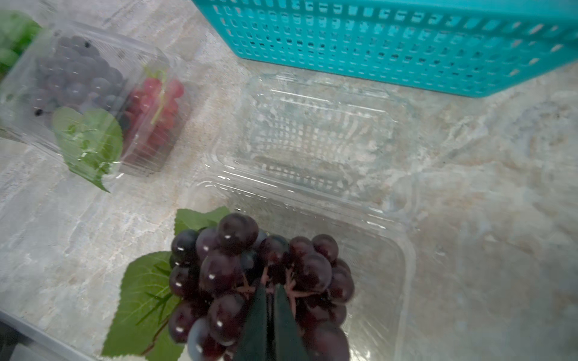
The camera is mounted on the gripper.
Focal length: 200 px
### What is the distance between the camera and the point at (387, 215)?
The point at (387, 215) sits about 206 mm away.

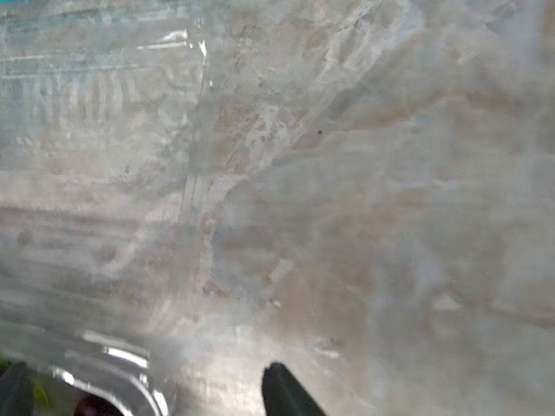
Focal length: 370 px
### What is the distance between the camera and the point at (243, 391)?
The point at (243, 391) sits about 185 mm away.

